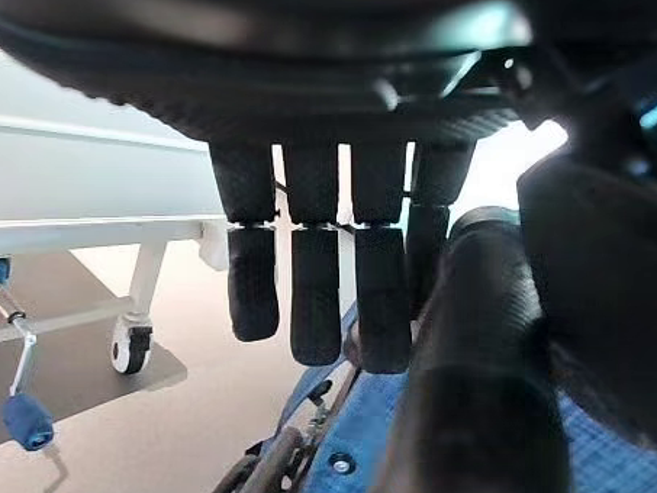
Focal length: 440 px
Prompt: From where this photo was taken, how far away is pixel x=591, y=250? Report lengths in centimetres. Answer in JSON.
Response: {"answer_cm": 5.7}

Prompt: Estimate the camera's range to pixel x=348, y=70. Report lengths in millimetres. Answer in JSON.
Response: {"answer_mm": 60}

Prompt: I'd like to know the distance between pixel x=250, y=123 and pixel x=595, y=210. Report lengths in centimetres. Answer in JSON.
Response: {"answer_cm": 5.7}

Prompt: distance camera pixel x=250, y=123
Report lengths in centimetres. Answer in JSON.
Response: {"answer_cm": 8.1}

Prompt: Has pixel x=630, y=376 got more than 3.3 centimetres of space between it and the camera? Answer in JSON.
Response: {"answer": true}

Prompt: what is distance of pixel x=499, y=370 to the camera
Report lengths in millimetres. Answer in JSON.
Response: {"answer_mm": 67}

